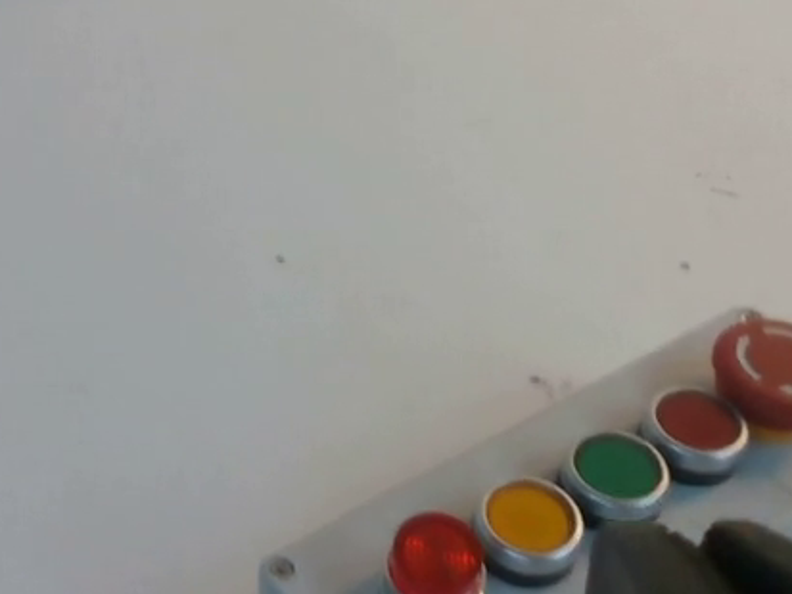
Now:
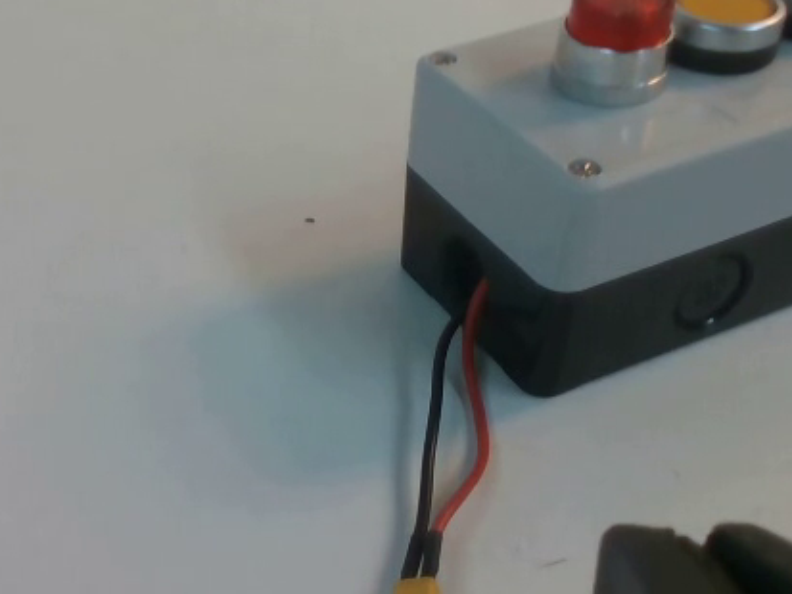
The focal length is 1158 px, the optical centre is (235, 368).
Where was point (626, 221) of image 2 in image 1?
out of view
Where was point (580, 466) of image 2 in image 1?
out of view
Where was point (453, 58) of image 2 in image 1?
[290, 566]
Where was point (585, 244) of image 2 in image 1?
out of view
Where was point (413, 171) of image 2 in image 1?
out of view
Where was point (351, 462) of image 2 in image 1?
out of view
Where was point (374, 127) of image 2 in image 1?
[225, 501]
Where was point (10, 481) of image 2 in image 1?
out of view
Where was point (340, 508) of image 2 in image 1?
out of view
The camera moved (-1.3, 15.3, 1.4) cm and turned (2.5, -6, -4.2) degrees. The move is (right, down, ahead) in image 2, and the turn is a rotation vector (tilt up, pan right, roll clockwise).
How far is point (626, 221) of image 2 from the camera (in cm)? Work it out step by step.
Match in image 1: out of view, so can't triangulate
Depth ≈ 26.9 cm
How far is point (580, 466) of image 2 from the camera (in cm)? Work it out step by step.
Match in image 1: out of view, so can't triangulate
Depth ≈ 28.8 cm
